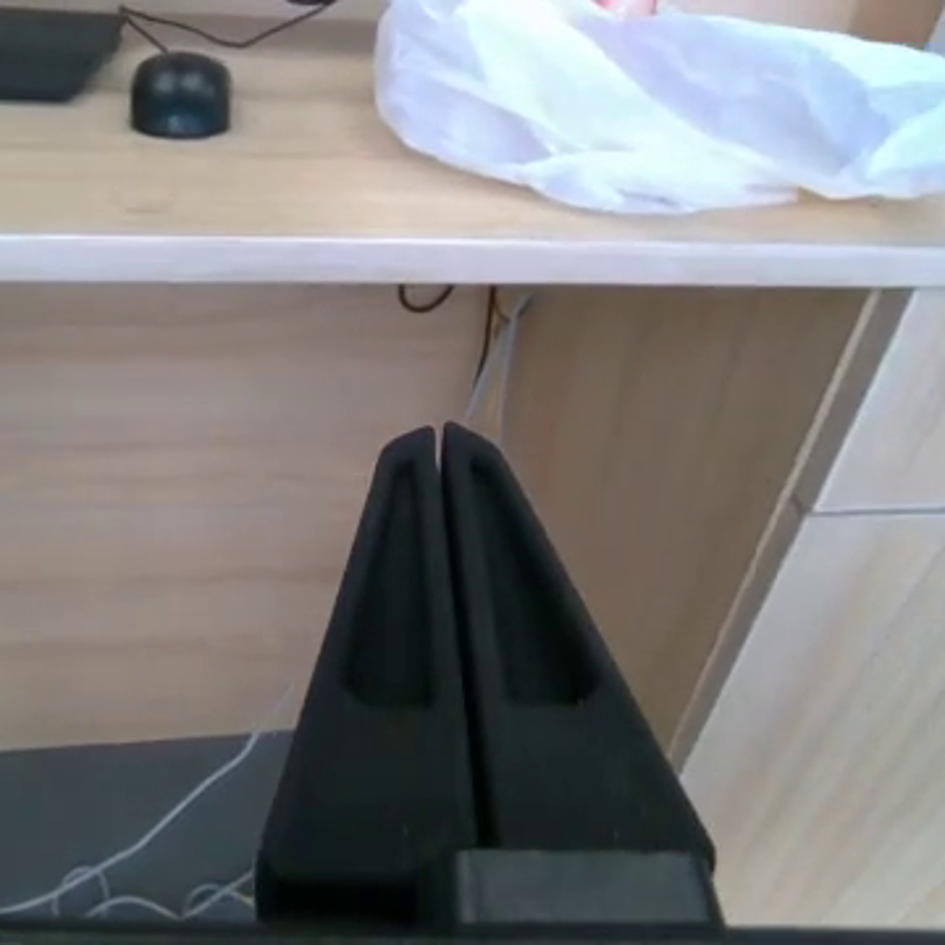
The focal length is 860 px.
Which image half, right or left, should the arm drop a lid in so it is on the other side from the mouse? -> right
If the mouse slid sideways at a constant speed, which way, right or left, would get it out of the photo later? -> right
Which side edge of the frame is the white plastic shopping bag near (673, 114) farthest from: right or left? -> left
